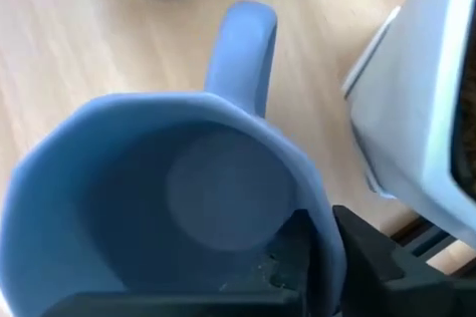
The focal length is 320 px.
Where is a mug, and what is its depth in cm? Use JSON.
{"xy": [166, 176], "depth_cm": 12.9}
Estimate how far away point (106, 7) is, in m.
0.16
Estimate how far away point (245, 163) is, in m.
0.13
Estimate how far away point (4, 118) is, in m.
0.16
